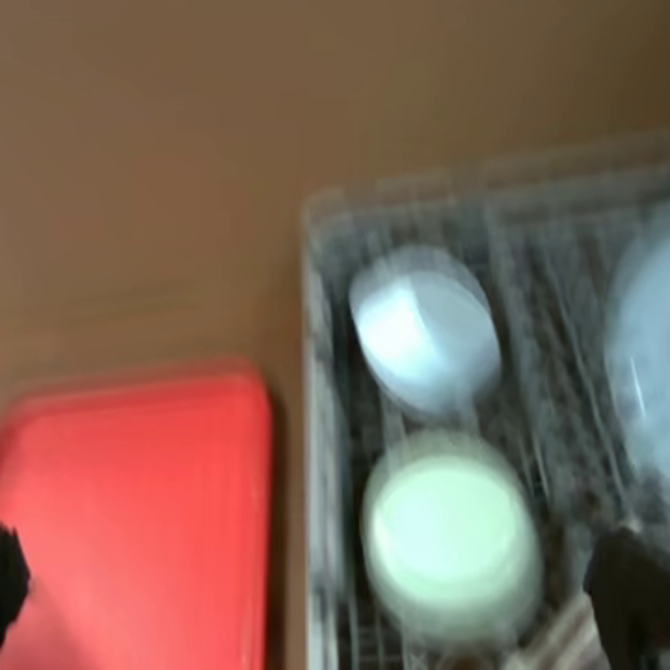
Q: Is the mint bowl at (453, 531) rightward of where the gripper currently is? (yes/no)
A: yes
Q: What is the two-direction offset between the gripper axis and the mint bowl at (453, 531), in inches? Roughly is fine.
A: right 4; down 8
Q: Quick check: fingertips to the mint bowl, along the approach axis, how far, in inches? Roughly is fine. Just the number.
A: 9
